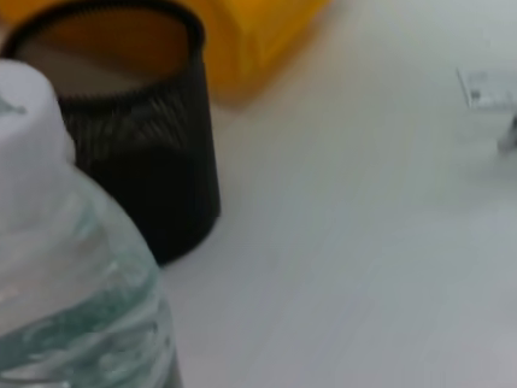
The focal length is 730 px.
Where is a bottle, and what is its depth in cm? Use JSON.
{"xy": [28, 289], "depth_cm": 17.6}
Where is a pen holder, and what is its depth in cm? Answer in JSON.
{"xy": [150, 145], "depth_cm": 29.6}
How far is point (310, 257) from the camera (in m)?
0.342
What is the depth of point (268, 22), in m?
0.405
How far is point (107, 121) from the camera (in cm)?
28.0
